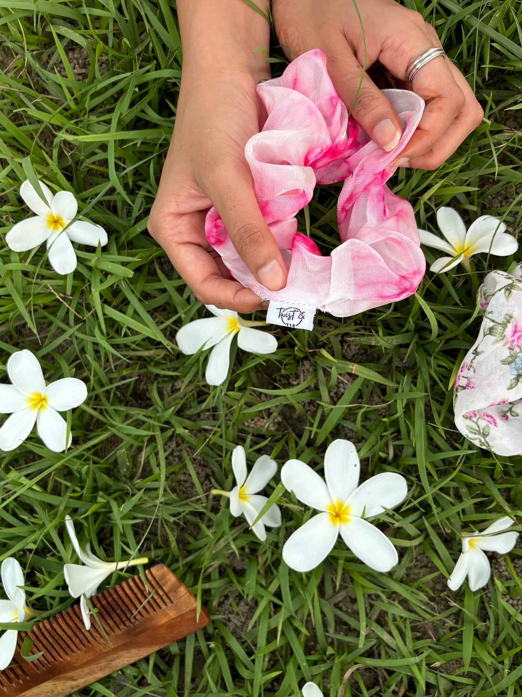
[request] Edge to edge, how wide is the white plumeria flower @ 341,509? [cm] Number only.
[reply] 7.3
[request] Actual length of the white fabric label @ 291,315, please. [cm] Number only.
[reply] 2.5
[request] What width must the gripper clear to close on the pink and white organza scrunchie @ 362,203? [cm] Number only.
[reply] 10.8
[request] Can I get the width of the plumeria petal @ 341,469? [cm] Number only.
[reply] 2.1
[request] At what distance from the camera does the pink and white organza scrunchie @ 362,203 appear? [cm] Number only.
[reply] 40.9
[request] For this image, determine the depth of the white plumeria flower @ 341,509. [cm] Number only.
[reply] 44.9
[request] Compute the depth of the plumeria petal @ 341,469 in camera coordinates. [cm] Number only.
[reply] 44.7
